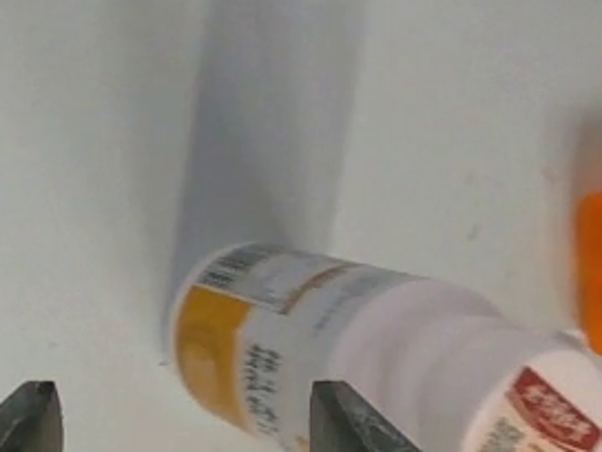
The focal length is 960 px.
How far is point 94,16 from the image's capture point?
233 mm

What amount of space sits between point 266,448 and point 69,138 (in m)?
0.107

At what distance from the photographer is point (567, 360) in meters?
0.178

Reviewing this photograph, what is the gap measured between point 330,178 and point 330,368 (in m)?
0.096

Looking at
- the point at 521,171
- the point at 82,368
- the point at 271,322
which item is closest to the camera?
the point at 271,322

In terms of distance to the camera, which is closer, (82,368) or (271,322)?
(271,322)

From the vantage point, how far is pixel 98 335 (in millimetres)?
242

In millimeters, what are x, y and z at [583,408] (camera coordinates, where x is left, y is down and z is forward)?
(-52, 35, 183)

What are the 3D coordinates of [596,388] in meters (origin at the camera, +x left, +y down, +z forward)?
(-0.055, 0.031, 0.185)

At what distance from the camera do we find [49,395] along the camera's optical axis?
0.137 meters

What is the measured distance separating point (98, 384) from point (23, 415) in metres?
0.123

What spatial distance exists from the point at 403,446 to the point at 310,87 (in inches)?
6.71

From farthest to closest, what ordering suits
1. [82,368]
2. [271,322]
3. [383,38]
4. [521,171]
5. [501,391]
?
1. [521,171]
2. [383,38]
3. [82,368]
4. [271,322]
5. [501,391]

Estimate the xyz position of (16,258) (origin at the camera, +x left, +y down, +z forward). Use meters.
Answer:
(0.070, 0.008, 0.227)

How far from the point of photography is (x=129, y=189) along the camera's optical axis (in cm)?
24.3

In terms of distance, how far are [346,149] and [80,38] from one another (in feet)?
0.284

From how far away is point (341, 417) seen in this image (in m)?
0.125

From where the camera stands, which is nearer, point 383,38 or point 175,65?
point 175,65

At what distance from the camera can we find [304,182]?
274 millimetres

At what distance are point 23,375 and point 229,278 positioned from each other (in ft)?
0.188

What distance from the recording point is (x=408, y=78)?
0.960ft

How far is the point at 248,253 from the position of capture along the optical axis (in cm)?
25.0

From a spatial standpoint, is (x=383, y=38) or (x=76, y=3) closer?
(x=76, y=3)
